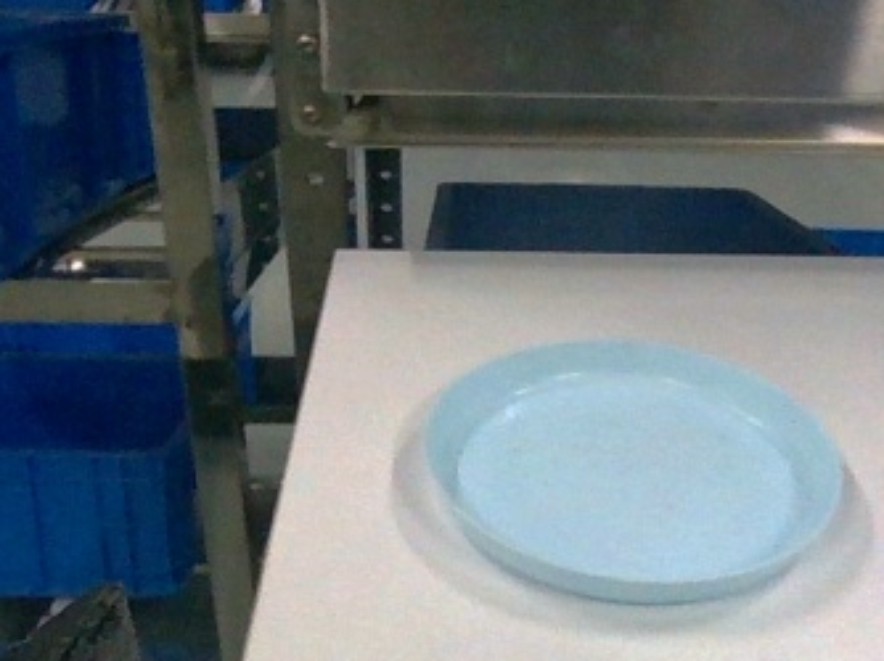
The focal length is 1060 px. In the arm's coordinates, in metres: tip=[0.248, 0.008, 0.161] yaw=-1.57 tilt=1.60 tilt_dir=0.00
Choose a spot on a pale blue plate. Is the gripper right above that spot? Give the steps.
Pale blue plate: at (636, 471)
Going straight down, the gripper lands: below the image
Error right in the image ≈ 0.062 m
Error up in the image ≈ 0.328 m
Image right, in the arm's axes = (cos(yaw), sin(yaw)) = (cos(-1.57), sin(-1.57)) = (0.001, -1.000)
Image up, in the arm's axes = (-sin(yaw), cos(yaw)) = (1.000, 0.001)
Move = error right × image right + error up × image up = 0.062 × (0.001, -1.000) + 0.328 × (1.000, 0.001) = (0.328, -0.062) m
Goal = tip + move = (0.248, 0.008) + (0.328, -0.062) = (0.576, -0.054) m
Length of the move = √(0.328² + (-0.062)²) = 0.334 m
Lined up (within 0.02 m)? 0.334 ≥ 0.02, so no
